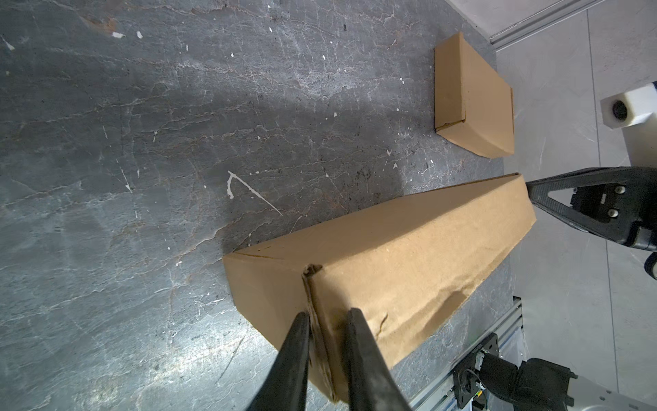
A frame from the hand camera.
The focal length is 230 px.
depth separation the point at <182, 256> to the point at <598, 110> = 366 mm
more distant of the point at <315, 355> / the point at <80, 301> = the point at <80, 301>
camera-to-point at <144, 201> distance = 185 mm
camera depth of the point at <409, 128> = 402 mm
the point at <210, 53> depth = 219 mm
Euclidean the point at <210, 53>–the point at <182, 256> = 177 mm
